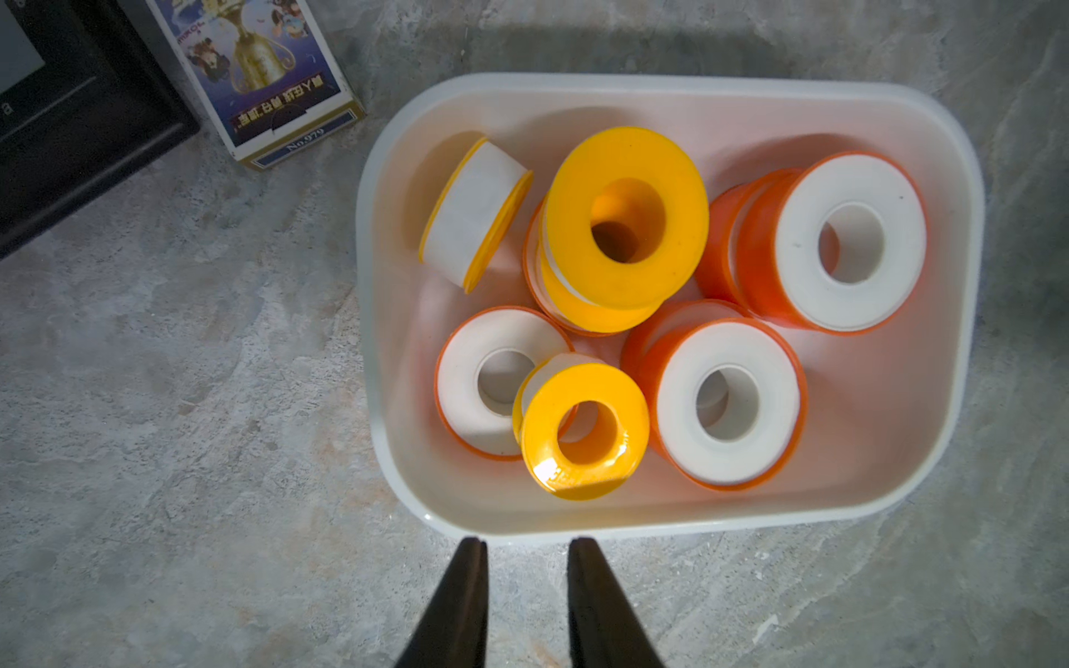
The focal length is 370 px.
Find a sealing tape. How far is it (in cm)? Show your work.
Pixel: (677, 220)
Edge pixels: (545, 196), (694, 270)
Size in pixels = √((694 - 545)² + (270 - 196)²) = 166 px
Real size ≈ 6.5 cm
Depth = focal length · real size / size in pixels = 370 · 6.5 / 166 = 14.5 cm
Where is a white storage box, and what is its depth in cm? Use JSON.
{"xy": [694, 84], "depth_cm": 14.2}
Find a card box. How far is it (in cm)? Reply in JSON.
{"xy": [271, 75], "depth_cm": 16.8}
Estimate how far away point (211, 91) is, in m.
0.167
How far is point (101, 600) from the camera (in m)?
0.208
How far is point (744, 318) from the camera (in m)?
0.171
